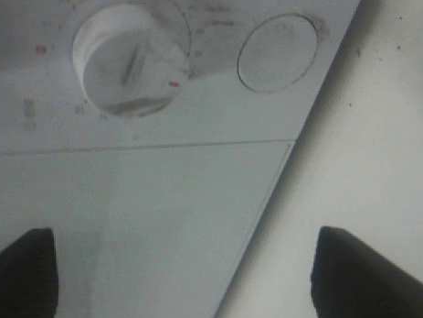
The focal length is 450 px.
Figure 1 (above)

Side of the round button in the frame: right.
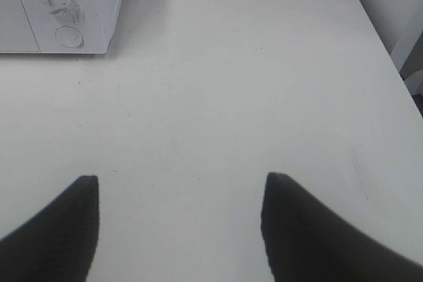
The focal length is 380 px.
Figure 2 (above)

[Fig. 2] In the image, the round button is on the left.
